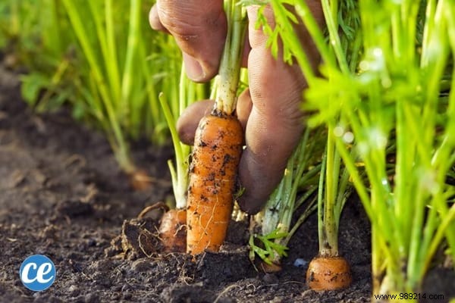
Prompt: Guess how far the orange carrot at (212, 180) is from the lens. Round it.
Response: 0.61 m

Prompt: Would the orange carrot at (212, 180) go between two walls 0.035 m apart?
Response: yes

